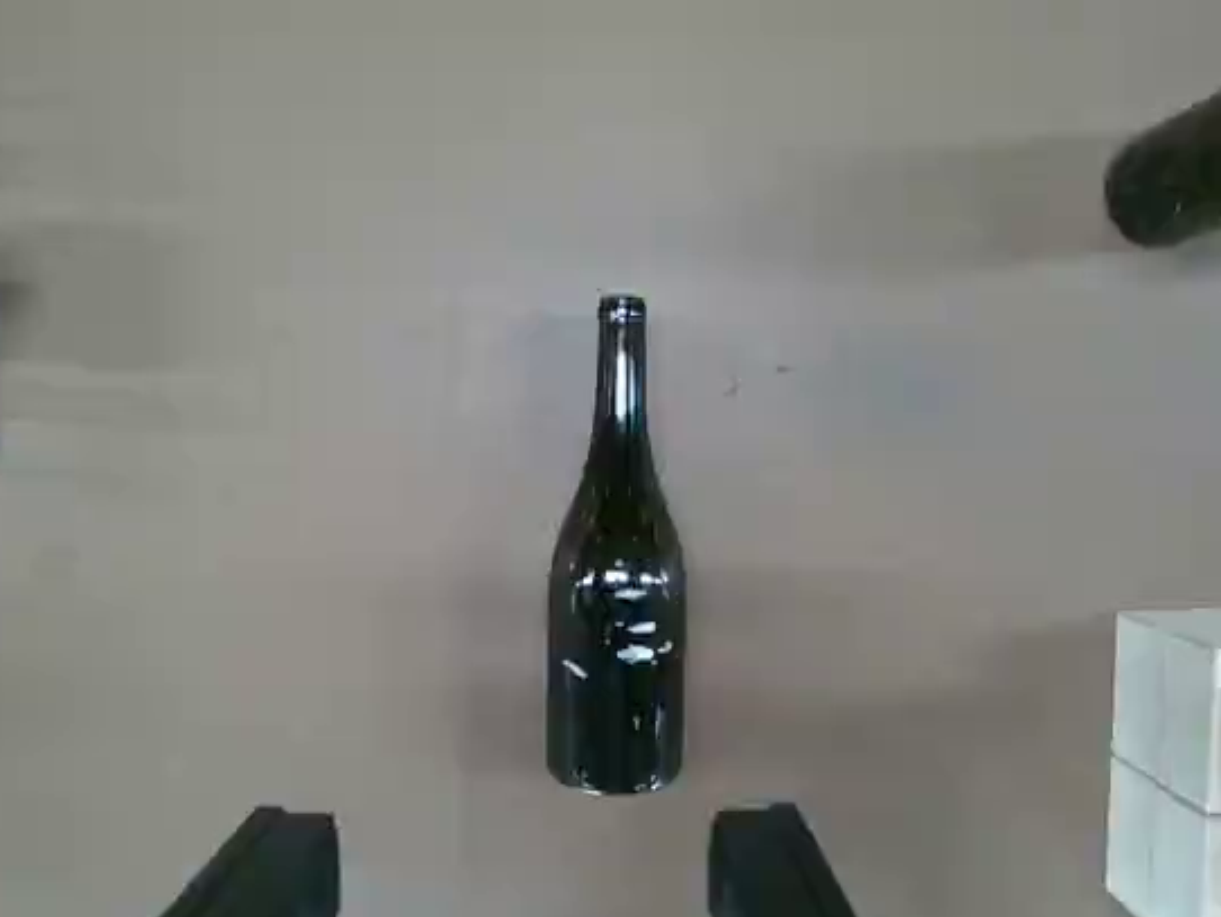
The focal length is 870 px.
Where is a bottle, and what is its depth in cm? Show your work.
Position in the image: (616, 575)
Edge pixels: (616, 296), (616, 794)
Span in pixels = 794 - 296 = 498 px
True span ≈ 29.5 cm
Depth = focal length × true span / span in pixels = 870 × 29.5 / 498 = 51.5 cm
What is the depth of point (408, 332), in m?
0.561
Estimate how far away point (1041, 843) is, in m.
0.602
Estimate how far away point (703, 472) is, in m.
0.570
